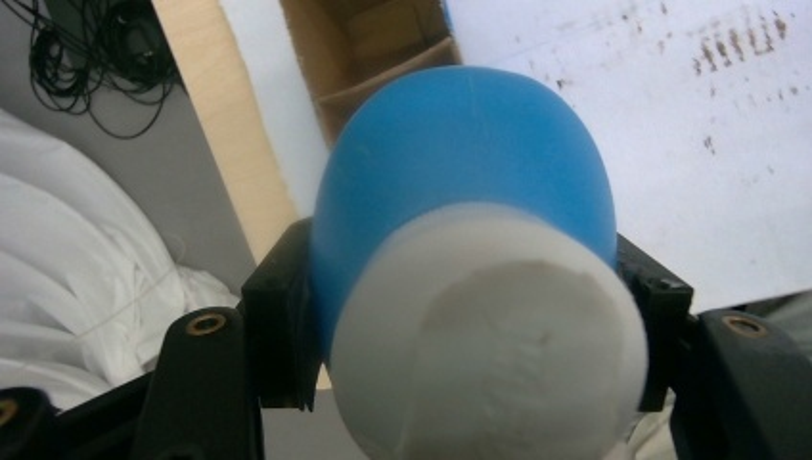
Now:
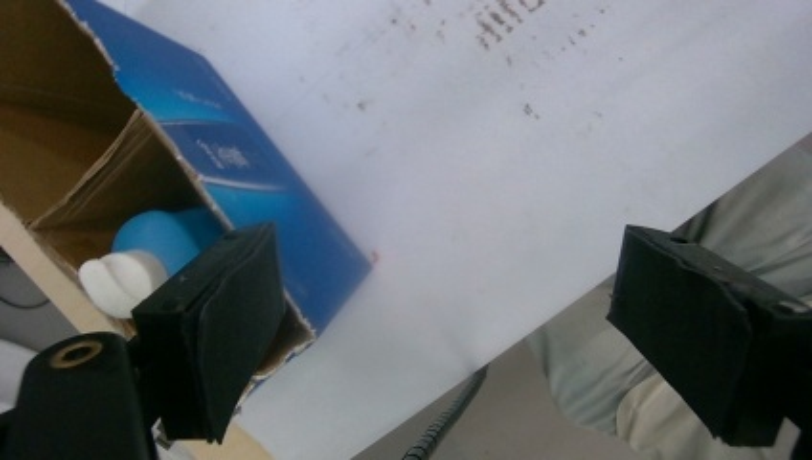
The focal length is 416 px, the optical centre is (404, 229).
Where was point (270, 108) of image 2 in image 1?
[478, 55]
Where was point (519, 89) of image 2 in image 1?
[710, 121]
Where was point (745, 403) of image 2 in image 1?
on the gripper
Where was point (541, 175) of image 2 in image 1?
[691, 203]
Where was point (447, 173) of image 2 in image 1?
[609, 171]
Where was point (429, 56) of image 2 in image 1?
[642, 61]
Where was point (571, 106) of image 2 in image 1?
[749, 153]
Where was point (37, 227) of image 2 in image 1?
[323, 102]
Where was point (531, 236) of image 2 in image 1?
[656, 252]
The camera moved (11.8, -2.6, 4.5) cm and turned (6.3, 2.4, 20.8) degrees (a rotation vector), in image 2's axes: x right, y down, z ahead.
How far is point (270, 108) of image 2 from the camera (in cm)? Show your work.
Same point in image 1: (478, 55)
Lens distortion: small
With the camera's turn undone = (478, 55) rotated by (-6.3, -2.4, -20.8) degrees = (402, 95)
Parallax in x = 402 − 270 = 132 px
Pixels from centre = 402 − 404 = -2 px
Depth = (focal length × move right − pixels from centre × move ahead) / parallax = (416 × 11.8 − (-2) × 4.5) / 132 = (4908.8 − (-9)) / 132 = 4917.8 / 132 = 37.3 cm
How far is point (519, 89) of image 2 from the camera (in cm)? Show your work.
Same point in image 1: (710, 121)
Lens distortion: small
With the camera's turn undone = (710, 121) rotated by (-6.3, -2.4, -20.8) degrees = (628, 78)
Parallax in x = 628 − 519 = 109 px
Pixels from centre = 628 − 404 = 224 px
Depth = (focal length × move right − pixels from centre × move ahead) / parallax = (416 × 11.8 − 224 × 4.5) / 109 = (4908.8 − 1008) / 109 = 3900.8 / 109 = 35.8 cm
